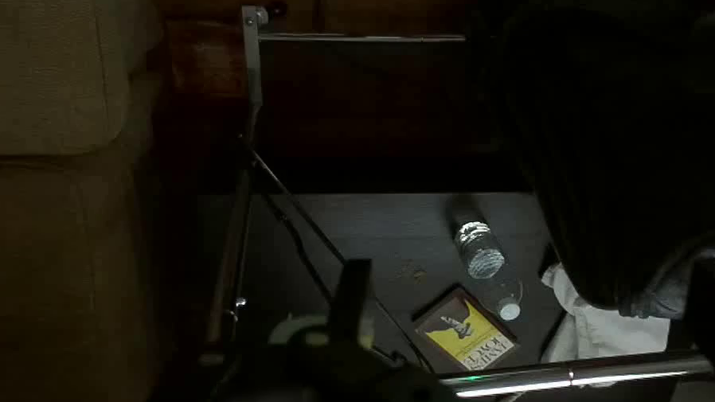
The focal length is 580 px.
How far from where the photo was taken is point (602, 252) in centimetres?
73.6

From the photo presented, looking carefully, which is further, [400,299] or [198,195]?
[400,299]

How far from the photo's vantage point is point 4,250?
852mm

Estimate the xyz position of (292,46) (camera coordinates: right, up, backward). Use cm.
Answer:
(-12.4, 30.2, -117.3)

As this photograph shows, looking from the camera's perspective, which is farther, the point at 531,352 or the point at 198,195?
the point at 531,352

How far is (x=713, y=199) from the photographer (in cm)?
63.3

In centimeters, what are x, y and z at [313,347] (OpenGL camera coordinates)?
(-0.8, -2.8, -11.4)

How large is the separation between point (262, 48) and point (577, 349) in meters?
0.812

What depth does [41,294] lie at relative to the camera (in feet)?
2.923

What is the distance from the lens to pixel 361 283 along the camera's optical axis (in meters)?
0.142

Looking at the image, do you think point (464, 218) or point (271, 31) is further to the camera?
point (271, 31)

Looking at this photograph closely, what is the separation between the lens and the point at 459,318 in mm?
946

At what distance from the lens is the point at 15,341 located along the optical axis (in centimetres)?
92.4

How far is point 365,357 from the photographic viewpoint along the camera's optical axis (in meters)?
0.110

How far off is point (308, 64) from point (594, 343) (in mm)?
752

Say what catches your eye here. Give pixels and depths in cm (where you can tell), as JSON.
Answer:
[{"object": "bottle", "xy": [480, 250], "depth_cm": 82.7}, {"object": "hanger", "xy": [298, 239]}, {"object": "rail", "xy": [572, 374], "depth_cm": 50.1}, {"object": "book", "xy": [465, 329], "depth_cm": 95.5}]

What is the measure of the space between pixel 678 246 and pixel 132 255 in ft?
2.631

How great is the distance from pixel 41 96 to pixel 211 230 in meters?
0.261
